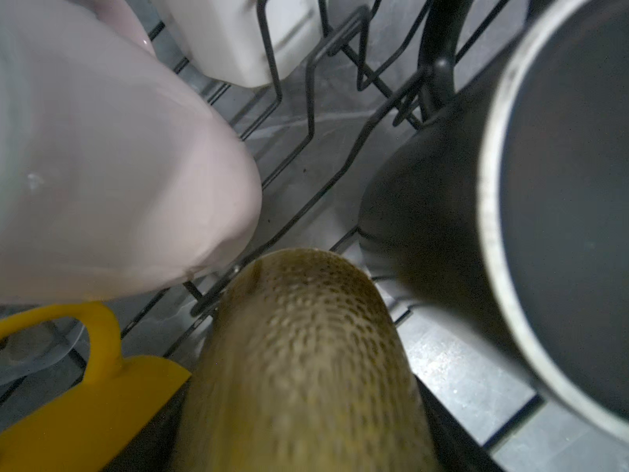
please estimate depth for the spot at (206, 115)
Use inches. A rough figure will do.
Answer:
3in
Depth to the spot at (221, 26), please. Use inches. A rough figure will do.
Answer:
4in
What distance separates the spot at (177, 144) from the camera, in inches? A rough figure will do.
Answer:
3in
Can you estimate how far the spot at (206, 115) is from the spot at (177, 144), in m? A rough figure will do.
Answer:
0.02m
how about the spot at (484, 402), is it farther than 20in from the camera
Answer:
No
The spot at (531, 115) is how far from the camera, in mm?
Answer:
40mm
